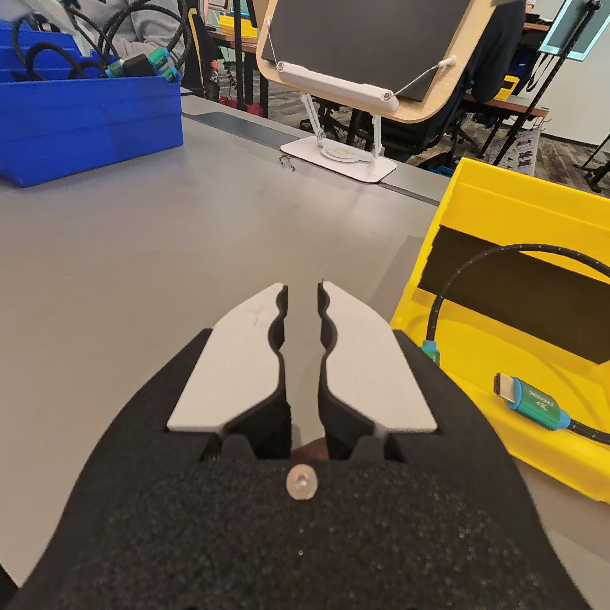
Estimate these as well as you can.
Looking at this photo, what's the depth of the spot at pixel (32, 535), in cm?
about 12.5 centimetres
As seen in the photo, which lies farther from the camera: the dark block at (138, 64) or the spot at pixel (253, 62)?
the spot at pixel (253, 62)
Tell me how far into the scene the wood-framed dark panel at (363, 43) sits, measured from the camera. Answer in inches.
about 14.9 inches
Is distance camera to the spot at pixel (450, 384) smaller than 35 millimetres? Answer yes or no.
no
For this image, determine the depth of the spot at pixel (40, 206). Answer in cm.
about 30.3 centimetres
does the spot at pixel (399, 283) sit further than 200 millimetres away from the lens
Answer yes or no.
yes
